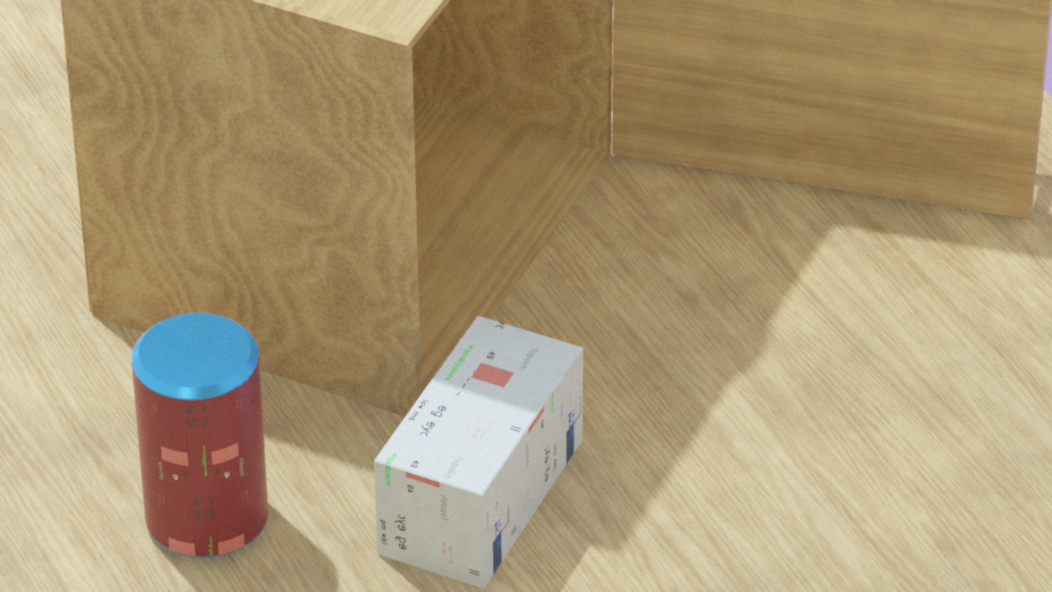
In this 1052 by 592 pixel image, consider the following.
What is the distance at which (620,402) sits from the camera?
2368 mm

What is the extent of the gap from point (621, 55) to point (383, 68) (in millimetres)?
303

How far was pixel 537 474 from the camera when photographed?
7.504ft

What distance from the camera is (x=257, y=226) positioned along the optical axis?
7.607ft

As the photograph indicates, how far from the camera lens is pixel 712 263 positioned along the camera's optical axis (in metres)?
2.457

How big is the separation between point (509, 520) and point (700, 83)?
0.339 meters

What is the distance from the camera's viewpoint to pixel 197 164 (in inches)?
90.92

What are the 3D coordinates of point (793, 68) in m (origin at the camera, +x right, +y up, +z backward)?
(0.153, 0.130, -2.452)

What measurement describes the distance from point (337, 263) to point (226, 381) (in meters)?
0.134

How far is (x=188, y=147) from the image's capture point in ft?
7.561

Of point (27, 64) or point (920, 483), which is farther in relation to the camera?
point (27, 64)

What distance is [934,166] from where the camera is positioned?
2.472 meters

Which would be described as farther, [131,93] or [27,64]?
[27,64]

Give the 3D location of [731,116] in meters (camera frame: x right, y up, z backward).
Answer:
(0.119, 0.104, -2.486)

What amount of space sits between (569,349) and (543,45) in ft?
0.863

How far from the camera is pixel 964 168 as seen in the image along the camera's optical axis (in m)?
2.468

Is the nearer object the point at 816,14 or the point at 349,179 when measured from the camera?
the point at 349,179
